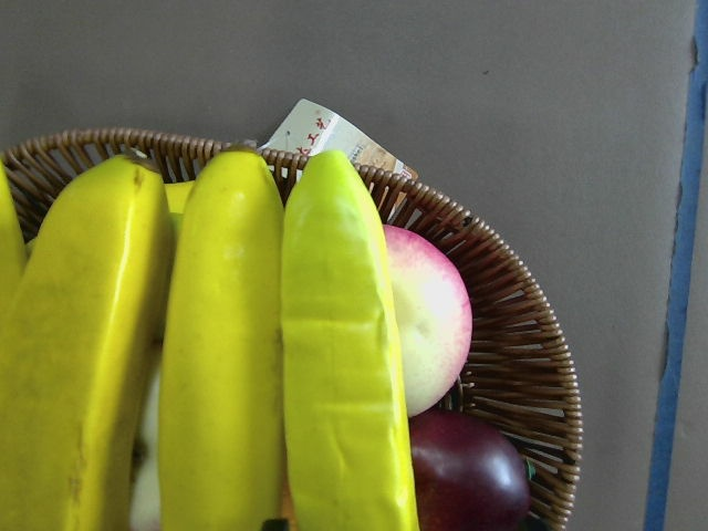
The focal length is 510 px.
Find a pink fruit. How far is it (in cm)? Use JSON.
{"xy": [431, 299], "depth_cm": 18.2}
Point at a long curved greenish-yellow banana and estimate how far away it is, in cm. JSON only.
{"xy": [350, 469], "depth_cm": 13.3}
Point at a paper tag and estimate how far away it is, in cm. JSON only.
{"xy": [313, 129], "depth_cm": 25.7}
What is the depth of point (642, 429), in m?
0.26
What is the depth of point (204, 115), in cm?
26.5
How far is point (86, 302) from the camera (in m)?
0.15
